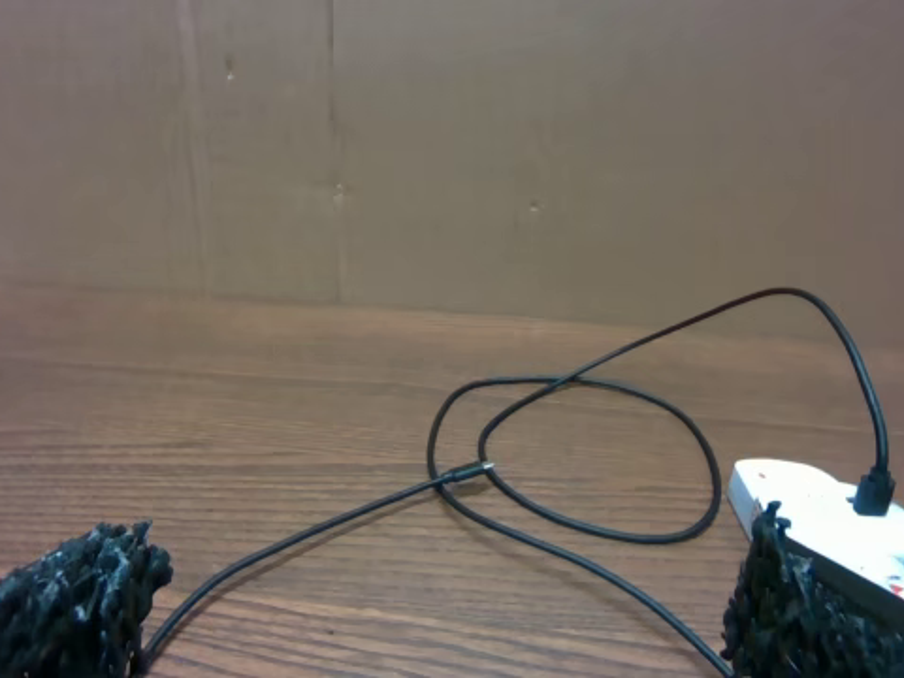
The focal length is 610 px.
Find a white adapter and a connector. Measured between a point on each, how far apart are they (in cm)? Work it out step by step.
White adapter: at (871, 543), depth ~ 27.9 cm
Connector: at (874, 490), depth ~ 28.4 cm
Gap across the image ~ 2.4 cm
Depth gap = 28.4 - 27.9 = 0.5 cm
Total distance = sqrt(gap across the image**2 + depth gap**2) = sqrt(2.4**2 + 0.5**2) = 2.5 cm
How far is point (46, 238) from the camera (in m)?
0.655
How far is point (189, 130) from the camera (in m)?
0.594
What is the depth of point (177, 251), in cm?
64.6
